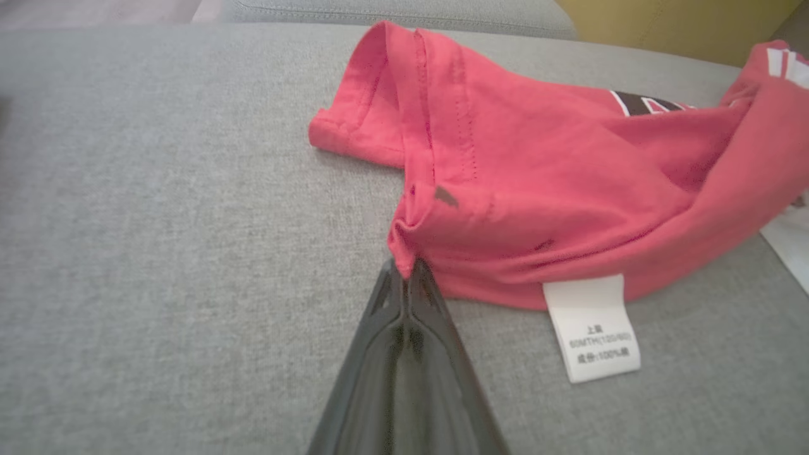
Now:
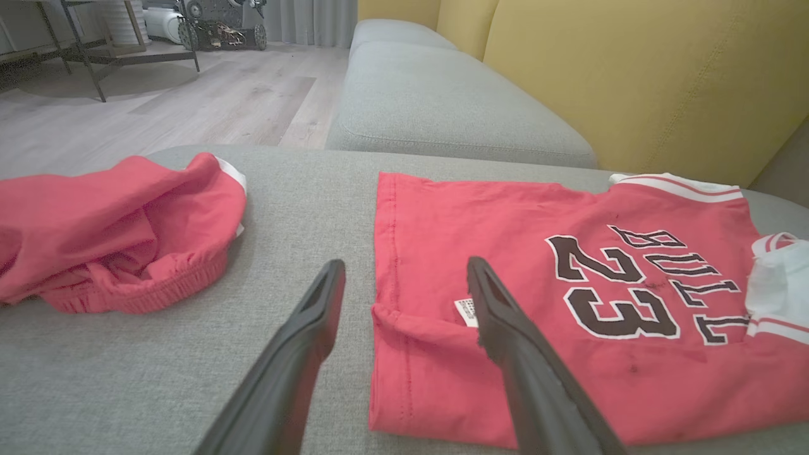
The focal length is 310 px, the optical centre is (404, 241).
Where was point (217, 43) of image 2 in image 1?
out of view
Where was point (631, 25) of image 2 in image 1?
out of view
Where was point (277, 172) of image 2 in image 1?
[79, 55]
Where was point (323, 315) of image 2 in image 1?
on the gripper
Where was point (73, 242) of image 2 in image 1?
out of view
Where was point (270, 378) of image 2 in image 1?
on the gripper
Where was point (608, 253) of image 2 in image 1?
hidden
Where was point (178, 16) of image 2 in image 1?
out of view
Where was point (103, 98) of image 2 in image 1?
out of view
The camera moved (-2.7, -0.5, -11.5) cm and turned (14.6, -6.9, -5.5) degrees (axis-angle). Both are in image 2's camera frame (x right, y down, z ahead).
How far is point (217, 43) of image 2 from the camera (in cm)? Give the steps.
Match in image 1: out of view, so can't triangulate
Depth ≈ 252.7 cm
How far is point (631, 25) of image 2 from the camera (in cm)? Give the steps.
Match in image 1: out of view, so can't triangulate
Depth ≈ 61.0 cm
